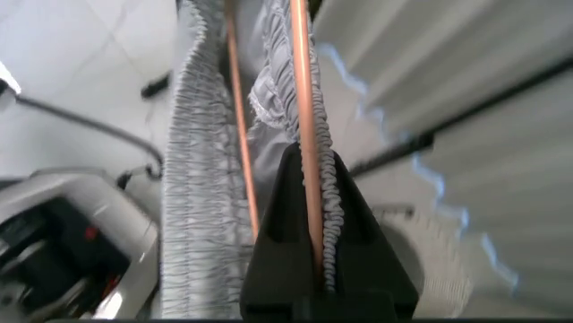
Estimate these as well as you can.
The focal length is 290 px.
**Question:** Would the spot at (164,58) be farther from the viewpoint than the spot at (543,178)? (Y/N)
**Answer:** Y

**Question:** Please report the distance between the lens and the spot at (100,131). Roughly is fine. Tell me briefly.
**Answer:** About 43 inches from the camera.

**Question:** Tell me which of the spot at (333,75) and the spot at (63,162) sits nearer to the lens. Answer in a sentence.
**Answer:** The spot at (63,162) is closer.

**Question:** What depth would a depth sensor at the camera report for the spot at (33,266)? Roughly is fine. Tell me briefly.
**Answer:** 29 inches.

